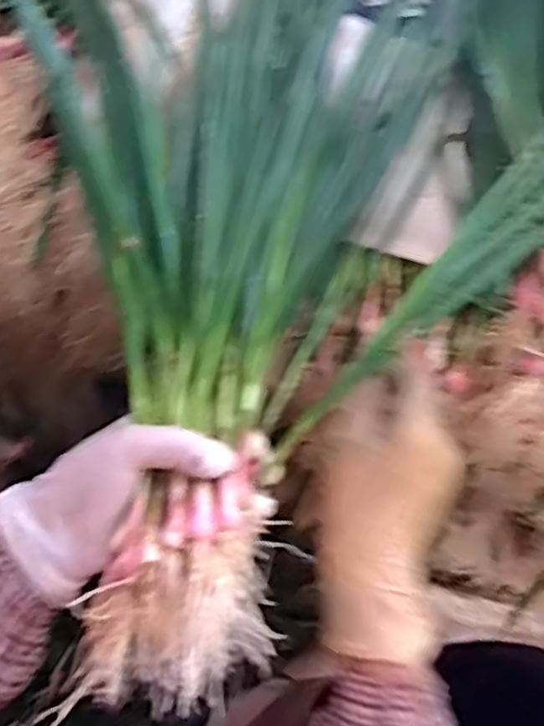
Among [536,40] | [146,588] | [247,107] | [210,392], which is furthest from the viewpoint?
[536,40]

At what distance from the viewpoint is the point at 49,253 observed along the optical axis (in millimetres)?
471

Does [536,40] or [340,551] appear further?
[536,40]

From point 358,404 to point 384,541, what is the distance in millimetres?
77

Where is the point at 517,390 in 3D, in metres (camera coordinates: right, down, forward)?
(0.164, 0.013, 0.478)

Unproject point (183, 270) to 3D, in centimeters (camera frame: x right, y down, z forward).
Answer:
(-5.8, -6.1, 41.4)

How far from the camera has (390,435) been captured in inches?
16.33

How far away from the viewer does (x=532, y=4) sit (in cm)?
51.9

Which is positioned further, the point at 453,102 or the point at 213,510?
the point at 453,102

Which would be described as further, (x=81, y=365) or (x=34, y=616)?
(x=81, y=365)

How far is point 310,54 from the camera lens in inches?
17.78

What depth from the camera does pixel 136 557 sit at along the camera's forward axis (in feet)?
1.186

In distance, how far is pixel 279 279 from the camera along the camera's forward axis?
42.3cm

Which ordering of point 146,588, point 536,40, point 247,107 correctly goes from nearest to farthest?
point 146,588 < point 247,107 < point 536,40

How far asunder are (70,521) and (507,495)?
33.3 centimetres

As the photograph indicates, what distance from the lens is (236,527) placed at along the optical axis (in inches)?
15.01

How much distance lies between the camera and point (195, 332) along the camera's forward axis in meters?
0.406

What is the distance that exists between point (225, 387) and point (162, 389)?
38 millimetres

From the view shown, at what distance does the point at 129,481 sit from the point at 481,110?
1.317 ft

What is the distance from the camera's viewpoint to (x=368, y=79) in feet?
1.714

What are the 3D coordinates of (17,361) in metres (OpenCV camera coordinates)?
(-0.236, -0.003, 0.590)

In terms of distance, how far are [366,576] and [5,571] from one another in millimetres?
199

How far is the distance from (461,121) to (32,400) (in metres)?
0.496
